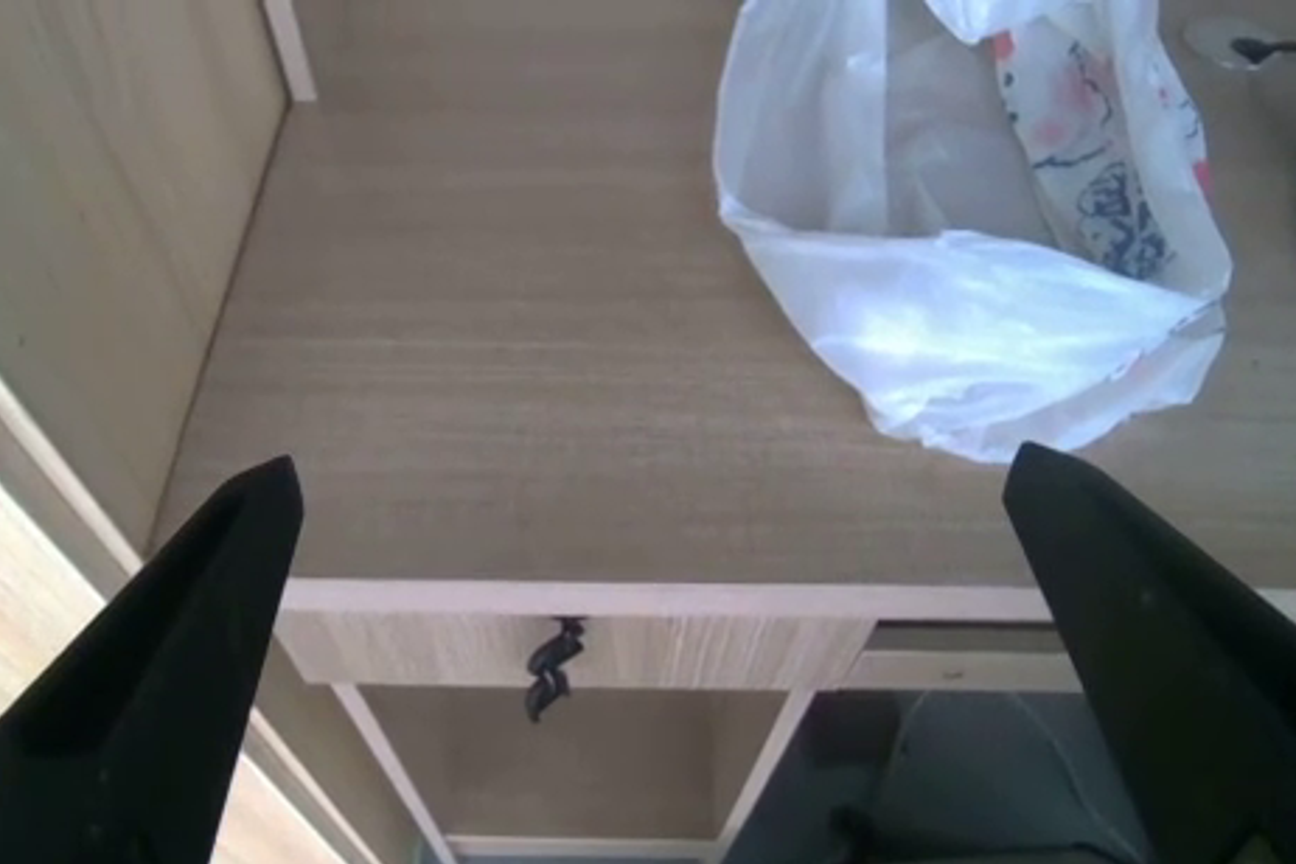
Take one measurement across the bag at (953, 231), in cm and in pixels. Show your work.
True span ≈ 20.9 cm
Opposite edges: (730, 231), (1218, 231)
Span in the image = 1218 - 730 = 488 px
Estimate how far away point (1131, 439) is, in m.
0.424
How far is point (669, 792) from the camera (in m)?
0.945
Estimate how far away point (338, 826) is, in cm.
73.4
